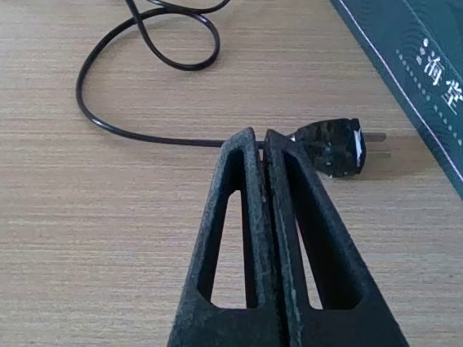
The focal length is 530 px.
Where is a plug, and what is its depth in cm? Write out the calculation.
Position in the image: (331, 140)
Opposite edges: (312, 123), (364, 162)
Span in the image = sqrt((364 - 312)^2 + (162 - 123)^2) = 65 px
True span: about 3.5 cm
Depth = focal length * true span / span in the image = 530 * 3.5 / 65 = 28.5 cm
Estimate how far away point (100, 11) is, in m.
0.40
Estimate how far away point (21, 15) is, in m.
0.40
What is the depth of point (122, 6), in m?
0.41
